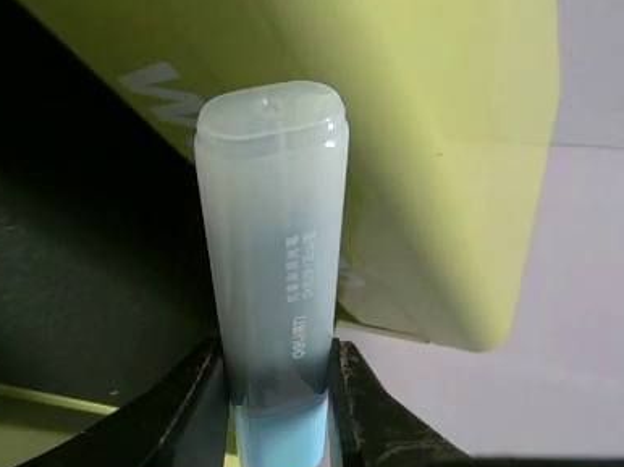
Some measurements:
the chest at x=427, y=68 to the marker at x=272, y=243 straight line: 54 millimetres.
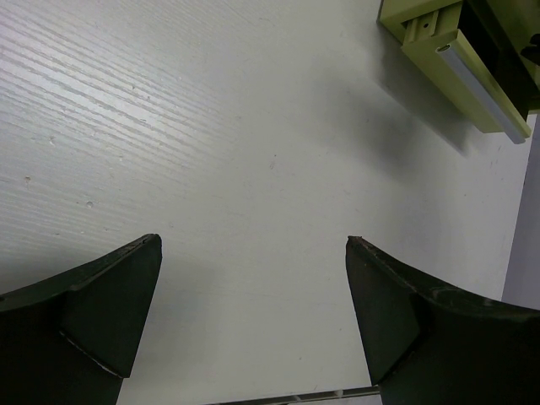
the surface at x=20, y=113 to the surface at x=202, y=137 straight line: 108 millimetres.
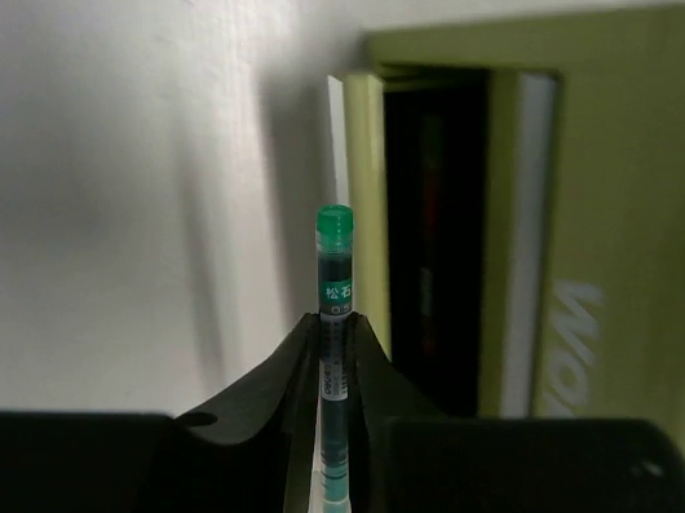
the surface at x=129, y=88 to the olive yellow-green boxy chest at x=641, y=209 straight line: 213 millimetres.
